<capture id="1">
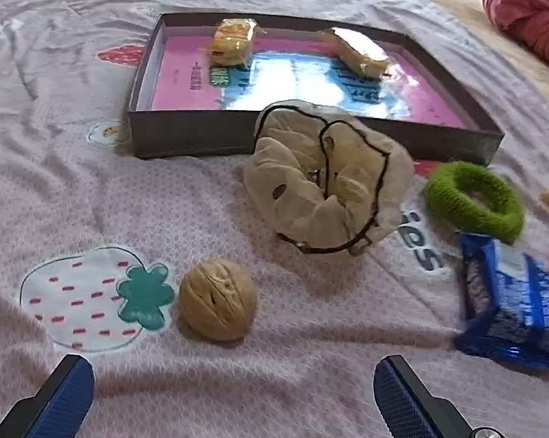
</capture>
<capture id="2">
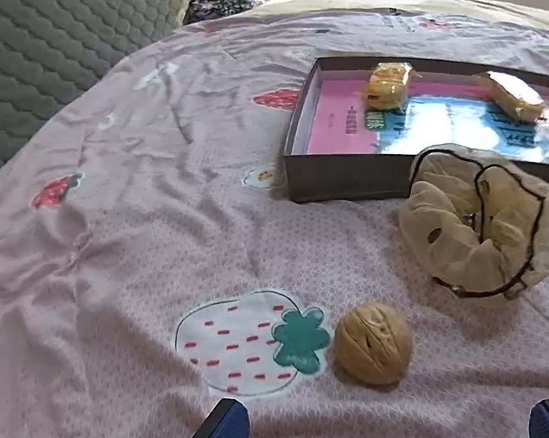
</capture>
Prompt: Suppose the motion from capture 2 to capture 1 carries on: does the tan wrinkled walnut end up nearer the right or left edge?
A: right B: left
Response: B

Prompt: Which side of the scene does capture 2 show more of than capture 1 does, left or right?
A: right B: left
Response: B

